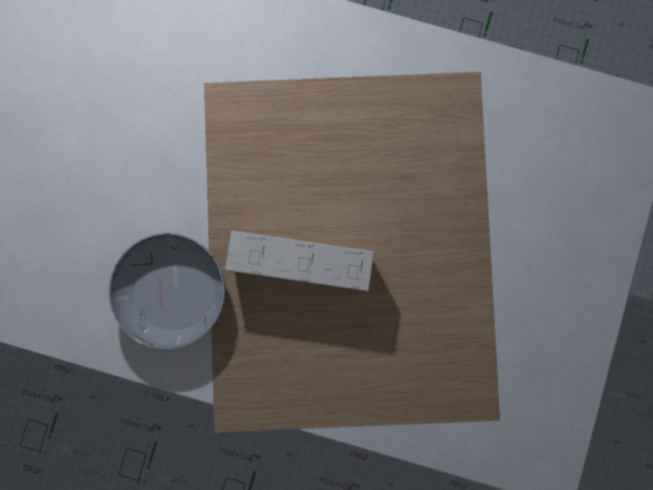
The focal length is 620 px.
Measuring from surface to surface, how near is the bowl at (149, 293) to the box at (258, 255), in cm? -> 0.8
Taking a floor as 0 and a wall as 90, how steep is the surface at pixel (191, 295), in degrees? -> 0
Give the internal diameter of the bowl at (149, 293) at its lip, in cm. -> 12.5
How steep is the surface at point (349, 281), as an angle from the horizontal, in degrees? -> 0
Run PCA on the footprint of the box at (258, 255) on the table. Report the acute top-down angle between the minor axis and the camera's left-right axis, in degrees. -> 81
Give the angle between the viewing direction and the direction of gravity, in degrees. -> 3
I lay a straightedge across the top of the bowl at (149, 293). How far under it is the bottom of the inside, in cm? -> 3.4
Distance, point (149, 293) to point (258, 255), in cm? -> 15.0
